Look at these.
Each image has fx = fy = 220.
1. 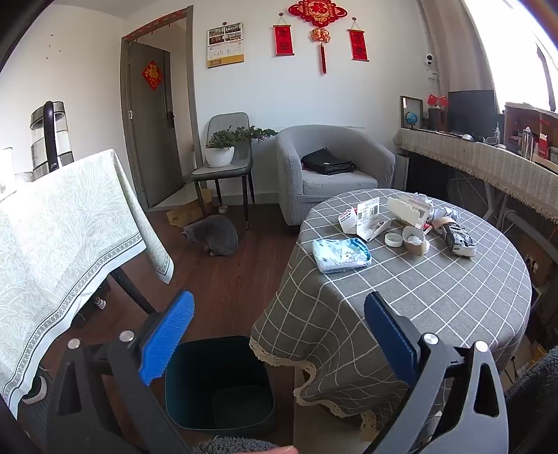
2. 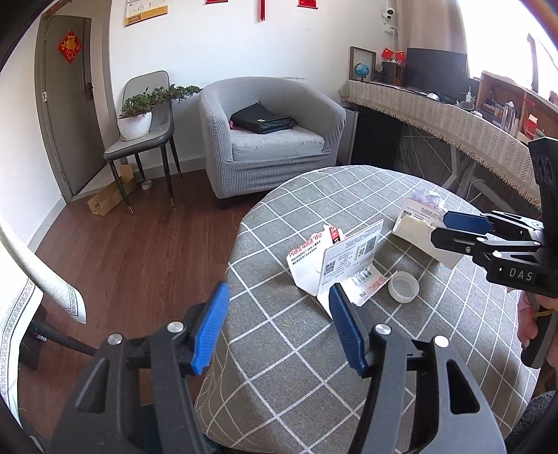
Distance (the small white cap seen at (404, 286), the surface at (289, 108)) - 1.26 metres
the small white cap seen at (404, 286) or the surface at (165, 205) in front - The small white cap seen at (404, 286)
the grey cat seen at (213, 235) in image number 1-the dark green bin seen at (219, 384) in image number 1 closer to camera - The dark green bin
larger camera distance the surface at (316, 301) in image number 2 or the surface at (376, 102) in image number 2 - The surface at (376, 102) in image number 2
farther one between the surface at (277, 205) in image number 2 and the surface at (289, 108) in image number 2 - The surface at (289, 108) in image number 2
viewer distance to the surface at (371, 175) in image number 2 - 0.33 metres
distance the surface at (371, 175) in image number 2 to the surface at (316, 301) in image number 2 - 0.26 metres
